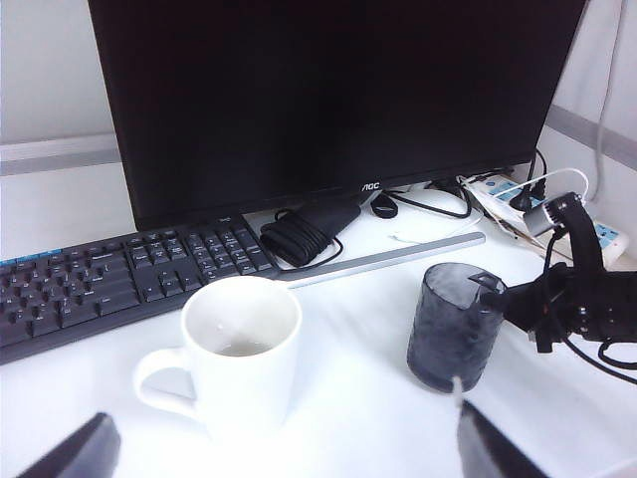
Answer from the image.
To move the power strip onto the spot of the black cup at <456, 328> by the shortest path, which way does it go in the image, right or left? left
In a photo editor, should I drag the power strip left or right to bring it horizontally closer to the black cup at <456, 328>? left
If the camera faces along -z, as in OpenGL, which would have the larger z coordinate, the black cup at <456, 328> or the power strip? the black cup
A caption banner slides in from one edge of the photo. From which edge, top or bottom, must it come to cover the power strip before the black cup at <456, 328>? top
